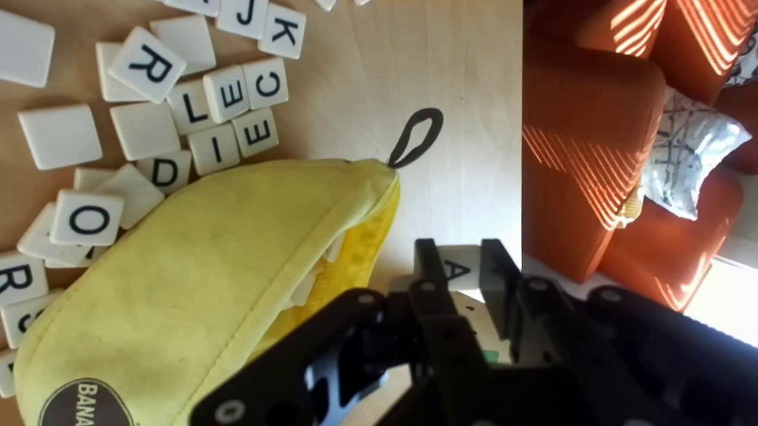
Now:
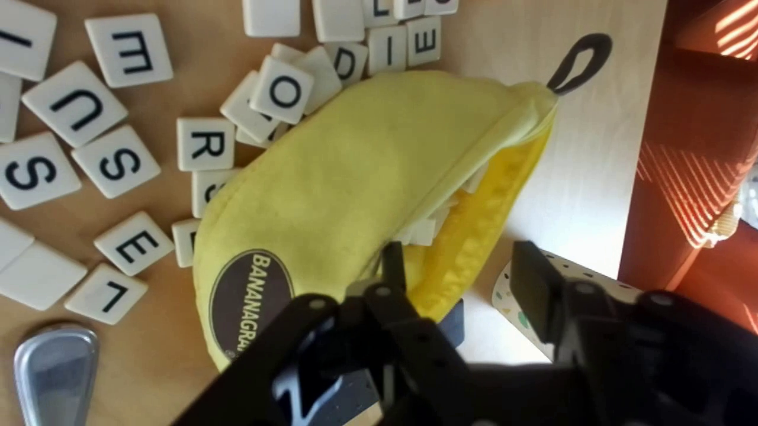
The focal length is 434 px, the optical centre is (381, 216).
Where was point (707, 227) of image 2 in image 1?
[616, 211]
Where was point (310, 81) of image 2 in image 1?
[119, 203]
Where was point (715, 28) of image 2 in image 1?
[610, 25]
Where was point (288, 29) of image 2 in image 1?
[87, 156]
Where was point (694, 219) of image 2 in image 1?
[605, 204]
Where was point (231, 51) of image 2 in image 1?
[21, 187]
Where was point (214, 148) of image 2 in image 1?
[20, 281]
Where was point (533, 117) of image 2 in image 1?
[370, 198]
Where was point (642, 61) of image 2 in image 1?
[506, 100]
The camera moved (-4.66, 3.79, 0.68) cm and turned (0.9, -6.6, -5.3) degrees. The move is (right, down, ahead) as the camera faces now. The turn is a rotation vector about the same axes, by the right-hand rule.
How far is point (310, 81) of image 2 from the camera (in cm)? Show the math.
Same point in image 1: (119, 203)
Lens distortion: small
With the camera's turn undone = (119, 203) rotated by (-0.9, 6.6, 5.3) degrees = (185, 190)
Shift in x = 185 − 310 = -125 px
Pixels from centre = 185 − 381 = -196 px
Depth = (focal length × move right − pixels from centre × move ahead) ÷ shift = (434 × (-4.66) − (-196) × 0.68) ÷ (-125) = (-2022.44 − (-133.28)) ÷ (-125) = -1889.16 ÷ (-125) = 15.1 cm
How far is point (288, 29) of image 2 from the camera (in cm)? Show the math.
Same point in image 1: (87, 156)
Lens distortion: small
With the camera's turn undone = (87, 156) rotated by (-0.9, 6.6, 5.3) degrees = (161, 144)
Shift in x = 161 − 288 = -127 px
Pixels from centre = 161 − 381 = -220 px
Depth = (focal length × move right − pixels from centre × move ahead) ÷ shift = (434 × (-4.66) − (-220) × 0.68) ÷ (-127) = (-2022.44 − (-149.6)) ÷ (-127) = -1872.84 ÷ (-127) = 14.7 cm
